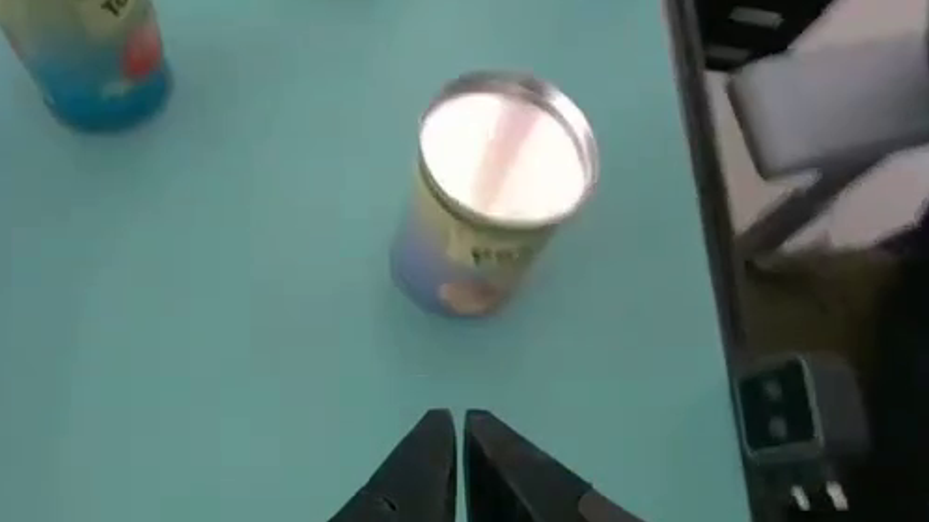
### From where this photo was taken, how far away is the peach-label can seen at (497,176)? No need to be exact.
Around 22 cm

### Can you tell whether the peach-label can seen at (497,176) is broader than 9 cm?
No

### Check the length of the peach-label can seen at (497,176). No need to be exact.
Around 11 cm

